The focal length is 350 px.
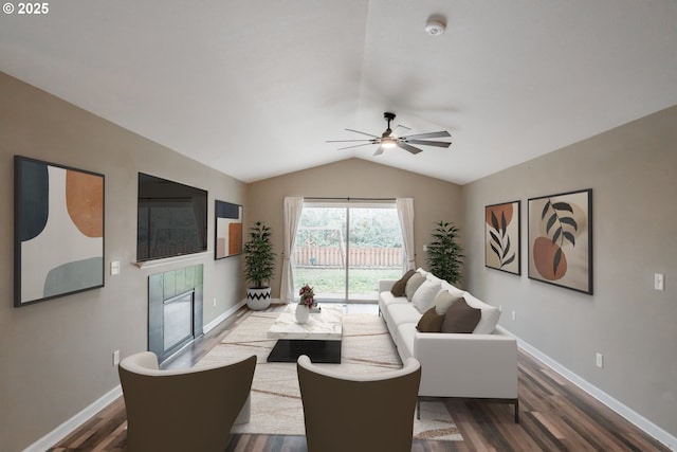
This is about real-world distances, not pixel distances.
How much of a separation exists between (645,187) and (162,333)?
183 inches

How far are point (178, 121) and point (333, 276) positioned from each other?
439 cm

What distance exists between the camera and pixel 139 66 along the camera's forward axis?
2244mm

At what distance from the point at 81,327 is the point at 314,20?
9.20 feet

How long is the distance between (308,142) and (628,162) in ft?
11.9

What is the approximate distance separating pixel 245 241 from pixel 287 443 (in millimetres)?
4670

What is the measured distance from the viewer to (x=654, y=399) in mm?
2512

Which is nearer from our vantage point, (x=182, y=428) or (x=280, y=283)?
(x=182, y=428)

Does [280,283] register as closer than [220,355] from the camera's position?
No

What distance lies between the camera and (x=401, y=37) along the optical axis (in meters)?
2.40

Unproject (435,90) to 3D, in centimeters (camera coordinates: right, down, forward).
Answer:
(86, -121, 310)

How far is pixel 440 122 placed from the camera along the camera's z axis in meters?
3.86

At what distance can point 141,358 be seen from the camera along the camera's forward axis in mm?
2059

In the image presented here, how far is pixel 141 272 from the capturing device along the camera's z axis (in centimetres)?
344

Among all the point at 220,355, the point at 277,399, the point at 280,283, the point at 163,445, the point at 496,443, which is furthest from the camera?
the point at 280,283

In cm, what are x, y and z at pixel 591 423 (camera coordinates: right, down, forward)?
(192, 150, 264)

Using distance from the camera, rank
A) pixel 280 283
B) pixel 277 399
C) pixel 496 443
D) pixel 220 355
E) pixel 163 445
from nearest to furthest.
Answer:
pixel 163 445
pixel 496 443
pixel 277 399
pixel 220 355
pixel 280 283

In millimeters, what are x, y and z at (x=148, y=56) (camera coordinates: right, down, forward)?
(-1184, -1056, 2166)

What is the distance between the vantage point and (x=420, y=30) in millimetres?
2268

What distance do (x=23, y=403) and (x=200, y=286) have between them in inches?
105

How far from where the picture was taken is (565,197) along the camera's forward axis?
139 inches

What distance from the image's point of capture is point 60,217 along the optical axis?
239cm

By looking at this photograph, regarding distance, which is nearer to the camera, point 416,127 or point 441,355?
point 441,355
